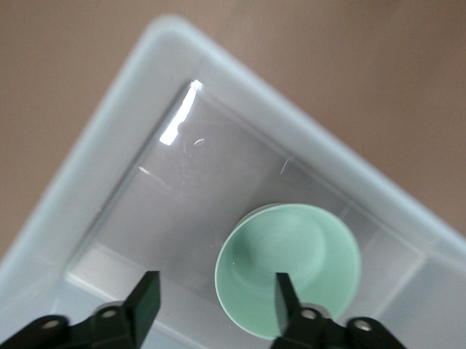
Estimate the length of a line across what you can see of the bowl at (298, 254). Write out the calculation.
Physical size: about 12.1 cm
Opposite edges: (216, 291), (356, 243)
Apparent size = sqrt((356 - 216)^2 + (291 - 243)^2) = 148 px
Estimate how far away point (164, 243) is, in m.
0.264
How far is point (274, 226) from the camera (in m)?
0.267
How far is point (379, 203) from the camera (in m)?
0.263
